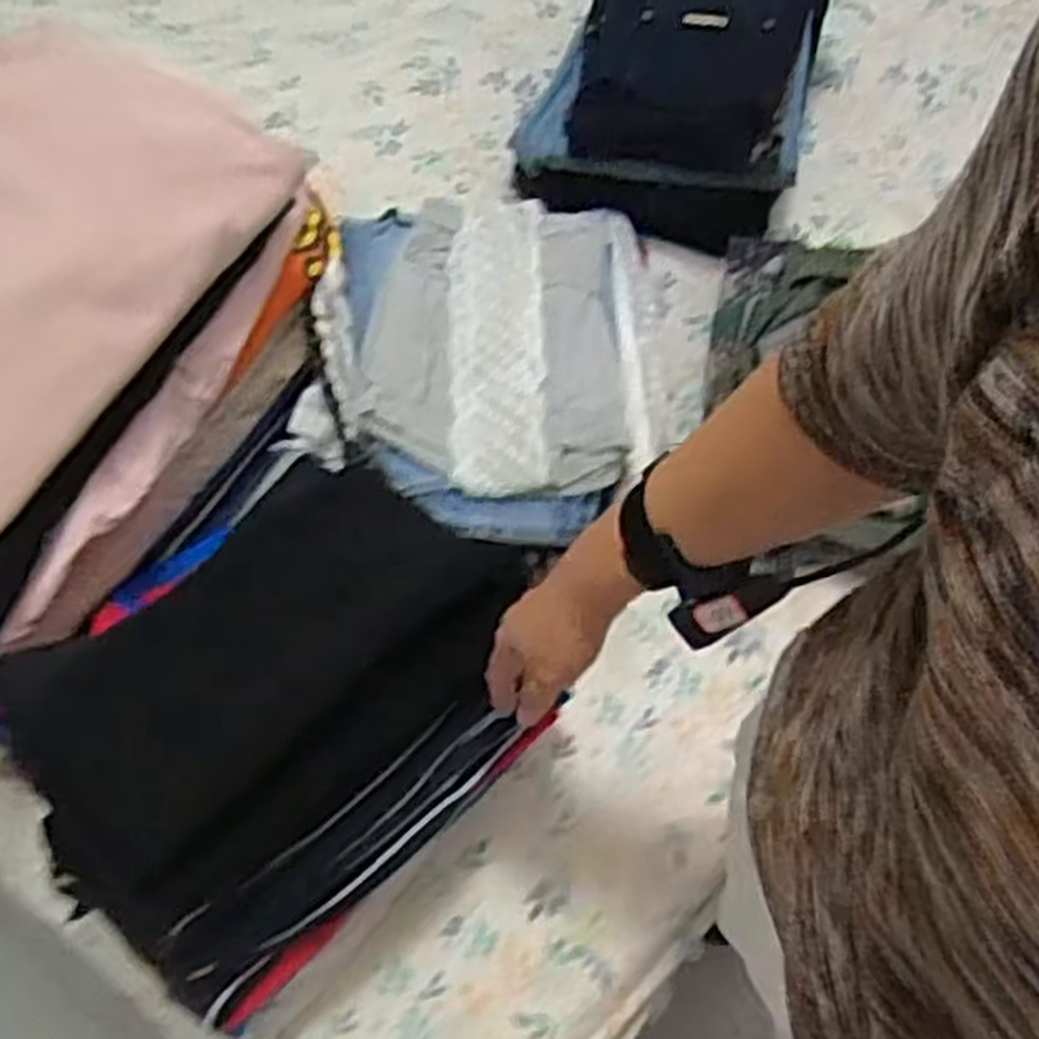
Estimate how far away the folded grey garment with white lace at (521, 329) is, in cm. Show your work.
Edges: (354, 363), (642, 363)
Actual span ≈ 26.6 cm
Apparent span = 642 - 354 = 288 px
Focal length ≈ 1030 px
Distance = focal length · actual span / apparent span = 1030 · 26.6 / 288 = 95.1 cm
